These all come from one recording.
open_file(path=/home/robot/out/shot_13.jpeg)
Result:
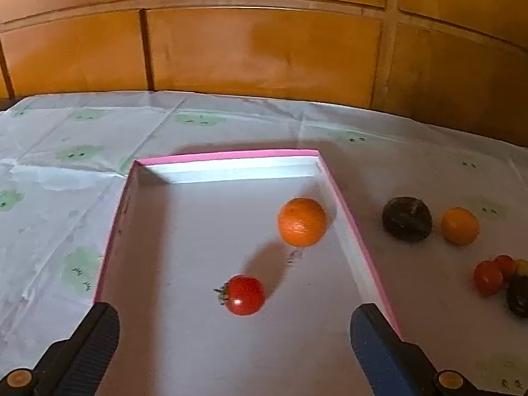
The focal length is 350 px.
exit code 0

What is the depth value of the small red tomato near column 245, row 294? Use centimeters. Roughly 22.1 centimetres from the viewpoint.
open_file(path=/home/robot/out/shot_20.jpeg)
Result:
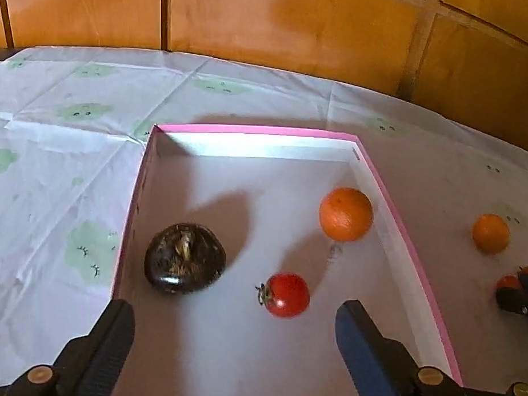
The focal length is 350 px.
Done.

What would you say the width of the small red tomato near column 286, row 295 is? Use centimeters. Approximately 2.8 centimetres.
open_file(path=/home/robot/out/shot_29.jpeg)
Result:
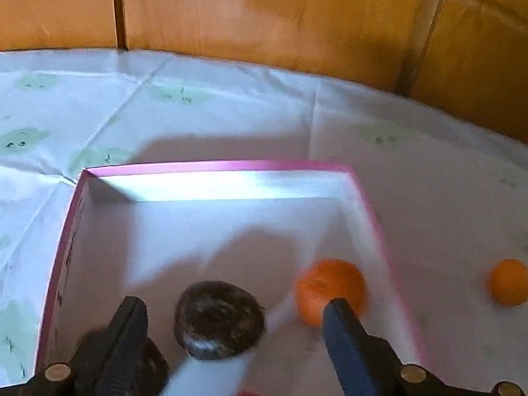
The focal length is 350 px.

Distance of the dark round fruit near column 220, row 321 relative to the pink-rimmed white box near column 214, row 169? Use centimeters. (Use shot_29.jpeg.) Roughly 10.6 centimetres in a straight line.
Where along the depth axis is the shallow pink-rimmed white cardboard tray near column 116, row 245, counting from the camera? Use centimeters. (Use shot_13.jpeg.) Around 26.2 centimetres.
